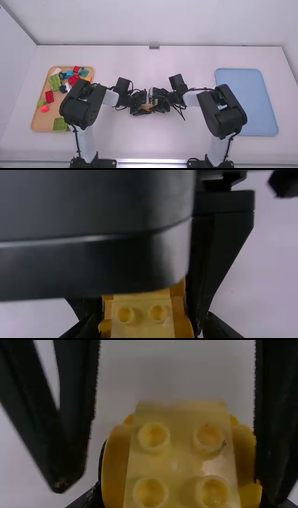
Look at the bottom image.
measured fingertip distance to the yellow build at <180, 467> (cm) ... 3.1
